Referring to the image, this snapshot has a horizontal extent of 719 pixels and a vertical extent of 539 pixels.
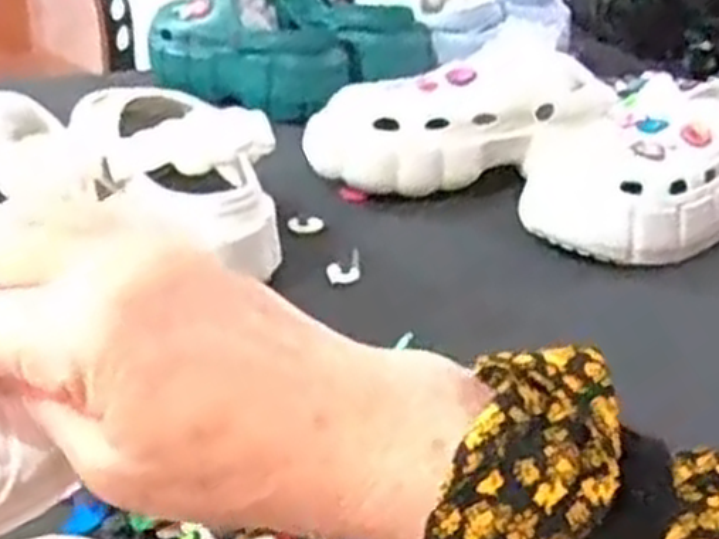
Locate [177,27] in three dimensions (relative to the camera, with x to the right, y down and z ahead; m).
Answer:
(-0.194, -0.258, 1.186)

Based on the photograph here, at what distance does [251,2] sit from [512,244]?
1.561 feet

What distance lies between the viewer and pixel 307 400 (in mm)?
264

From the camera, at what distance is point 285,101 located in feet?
3.755

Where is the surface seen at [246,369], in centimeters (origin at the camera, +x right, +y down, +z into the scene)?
(-2.7, 2.4, 26.1)

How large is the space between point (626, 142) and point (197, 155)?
0.328 metres

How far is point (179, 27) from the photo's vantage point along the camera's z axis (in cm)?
118.3

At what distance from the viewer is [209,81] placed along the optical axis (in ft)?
3.852

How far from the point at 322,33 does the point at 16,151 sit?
487 mm

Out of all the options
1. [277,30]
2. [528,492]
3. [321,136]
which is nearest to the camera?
[528,492]

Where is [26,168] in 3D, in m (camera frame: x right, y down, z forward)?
(-0.222, -0.067, 0.736)

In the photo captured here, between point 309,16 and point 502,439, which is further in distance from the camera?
point 309,16

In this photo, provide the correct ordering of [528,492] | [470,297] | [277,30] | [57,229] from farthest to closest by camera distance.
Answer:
[277,30] → [470,297] → [57,229] → [528,492]

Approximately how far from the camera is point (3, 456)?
0.320m

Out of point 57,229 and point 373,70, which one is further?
point 373,70

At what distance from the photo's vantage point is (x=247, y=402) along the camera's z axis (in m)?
0.259

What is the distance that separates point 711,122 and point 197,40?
0.563m

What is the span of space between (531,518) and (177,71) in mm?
1006

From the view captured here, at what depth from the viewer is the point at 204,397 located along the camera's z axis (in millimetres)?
256

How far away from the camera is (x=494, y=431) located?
26.4 cm

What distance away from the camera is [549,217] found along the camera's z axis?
0.808 m

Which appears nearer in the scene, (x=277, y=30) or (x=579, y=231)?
(x=579, y=231)
